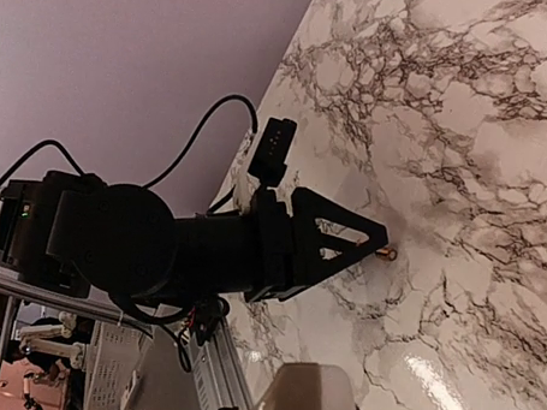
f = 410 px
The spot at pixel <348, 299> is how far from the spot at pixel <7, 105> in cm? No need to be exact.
Approx. 67 centimeters.
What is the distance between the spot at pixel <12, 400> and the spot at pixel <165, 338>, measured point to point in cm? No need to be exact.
Approx. 333 centimeters.
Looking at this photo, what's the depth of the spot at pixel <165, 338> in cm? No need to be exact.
Approx. 79 centimeters.
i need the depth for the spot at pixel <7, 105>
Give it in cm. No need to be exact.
Approx. 63 centimeters.
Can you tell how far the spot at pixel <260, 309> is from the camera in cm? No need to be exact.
Approx. 48 centimeters.
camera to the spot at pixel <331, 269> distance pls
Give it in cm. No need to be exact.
Approx. 27 centimeters.
